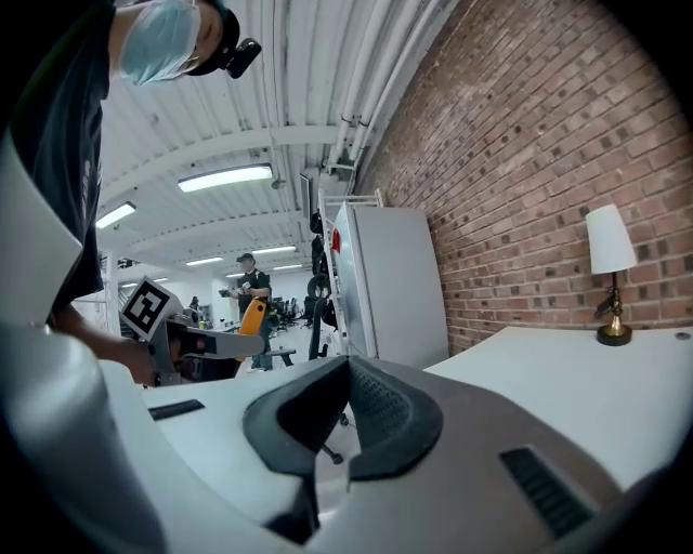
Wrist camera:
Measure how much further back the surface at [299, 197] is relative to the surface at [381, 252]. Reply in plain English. 6.5 feet behind.
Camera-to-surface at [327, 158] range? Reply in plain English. Maybe 6.7 feet.
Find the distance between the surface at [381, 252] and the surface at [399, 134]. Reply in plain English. I'd say 3.8 feet.
